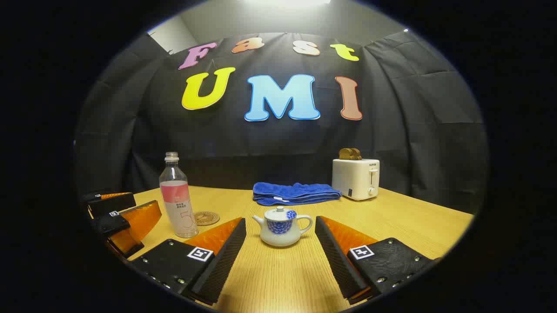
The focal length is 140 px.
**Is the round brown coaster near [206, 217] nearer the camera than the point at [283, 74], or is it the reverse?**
round brown coaster near [206, 217]

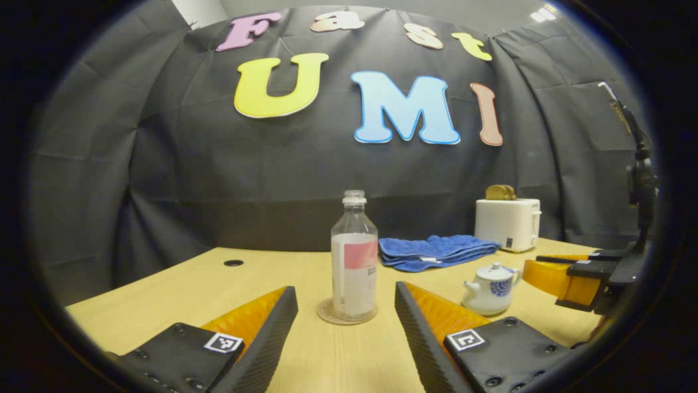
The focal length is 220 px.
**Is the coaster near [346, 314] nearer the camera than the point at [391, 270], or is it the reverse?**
coaster near [346, 314]

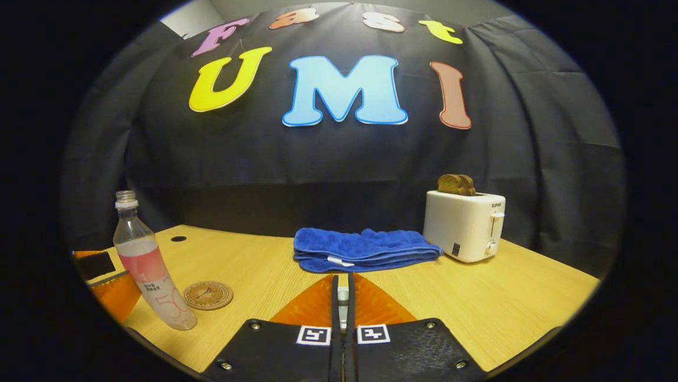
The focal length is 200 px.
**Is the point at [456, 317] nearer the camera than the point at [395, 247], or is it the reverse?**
point at [456, 317]

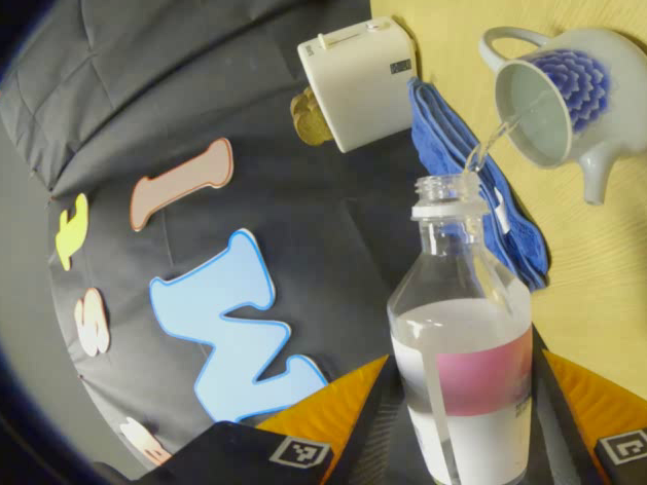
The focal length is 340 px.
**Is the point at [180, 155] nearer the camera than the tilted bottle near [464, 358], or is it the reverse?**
tilted bottle near [464, 358]

